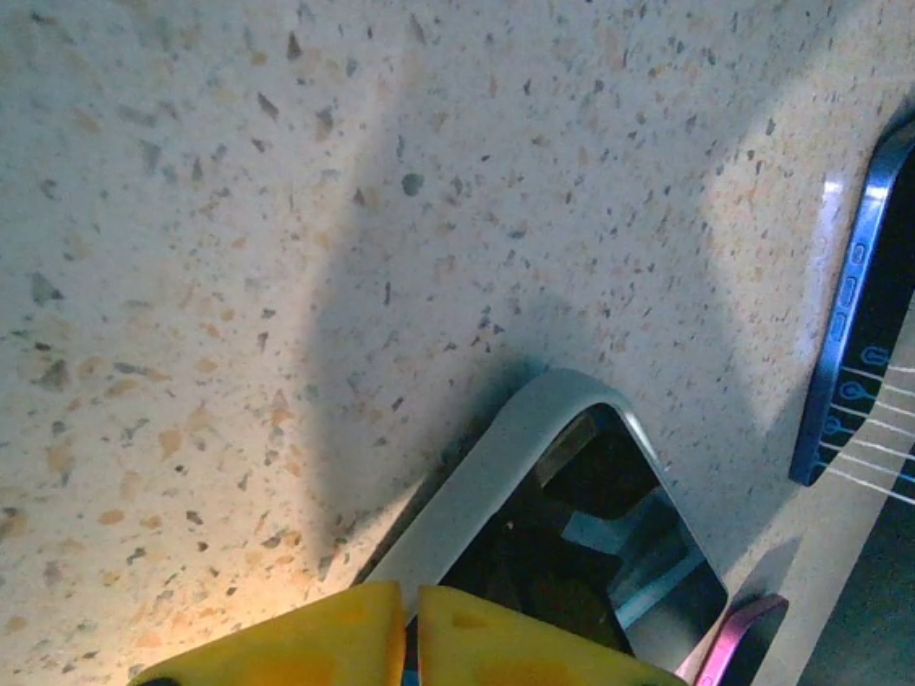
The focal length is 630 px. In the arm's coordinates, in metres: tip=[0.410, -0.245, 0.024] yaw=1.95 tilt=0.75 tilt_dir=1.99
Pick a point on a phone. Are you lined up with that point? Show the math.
Phone: pixel (876, 279)
Going straight down, the gripper lands at: (353, 575)
Error right in the image ≈ 0.222 m
Error up in the image ≈ 0.009 m
Image right, in the arm's axes = (cos(yaw), sin(yaw)) = (cos(1.95), sin(1.95)) = (-0.370, 0.929)
Image up, in the arm's axes = (-sin(yaw), cos(yaw)) = (-0.929, -0.370)
Move = error right × image right + error up × image up = 0.222 × (-0.370, 0.929) + 0.009 × (-0.929, -0.370) = (-0.091, 0.203) m
Target = tip + move = (0.410, -0.245) + (-0.091, 0.203) = (0.319, -0.042) m
Length of the move = √((-0.091)² + 0.203²) = 0.222 m
Lined up (within 0.02 m)? 0.222 ≥ 0.02, so no
